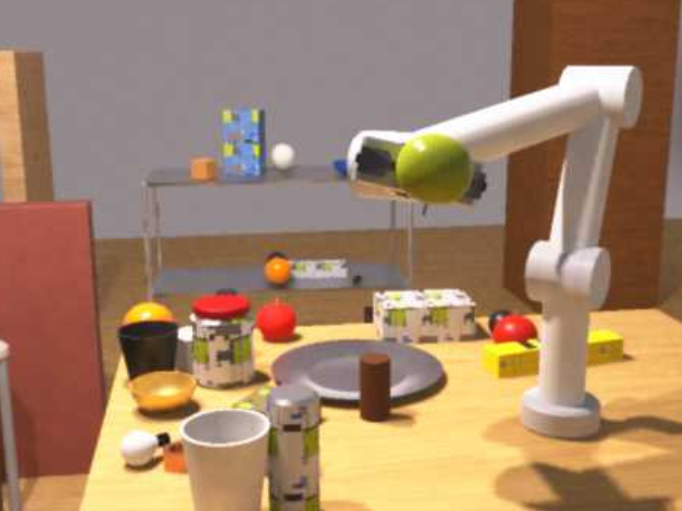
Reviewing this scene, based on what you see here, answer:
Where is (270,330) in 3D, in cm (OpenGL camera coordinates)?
(-11.4, -12.2, -141.2)

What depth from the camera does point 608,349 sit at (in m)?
1.328

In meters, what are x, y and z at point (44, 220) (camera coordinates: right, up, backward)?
(-0.786, 0.092, -2.304)

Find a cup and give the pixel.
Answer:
(227, 471)

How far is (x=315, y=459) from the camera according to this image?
0.871 m

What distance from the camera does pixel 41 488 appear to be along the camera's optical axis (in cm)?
240.0

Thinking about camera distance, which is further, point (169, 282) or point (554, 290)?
point (169, 282)

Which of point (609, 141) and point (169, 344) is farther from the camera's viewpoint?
point (169, 344)

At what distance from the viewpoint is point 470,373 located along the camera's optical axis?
1.289 meters

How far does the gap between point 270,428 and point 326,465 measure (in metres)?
0.169

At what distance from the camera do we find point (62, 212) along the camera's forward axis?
2.307 meters

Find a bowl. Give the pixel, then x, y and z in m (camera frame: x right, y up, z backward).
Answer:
(163, 386), at (-0.244, -0.180, -1.197)

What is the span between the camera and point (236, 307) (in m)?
1.219

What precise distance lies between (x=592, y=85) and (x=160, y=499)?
27.08 inches

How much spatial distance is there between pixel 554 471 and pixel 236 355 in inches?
18.20

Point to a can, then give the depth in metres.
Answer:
(293, 454), 0.857 metres

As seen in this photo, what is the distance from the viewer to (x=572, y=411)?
1.069 m

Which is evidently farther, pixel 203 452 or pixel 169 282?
pixel 169 282

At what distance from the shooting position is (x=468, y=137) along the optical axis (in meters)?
0.976

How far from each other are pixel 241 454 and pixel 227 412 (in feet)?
0.264
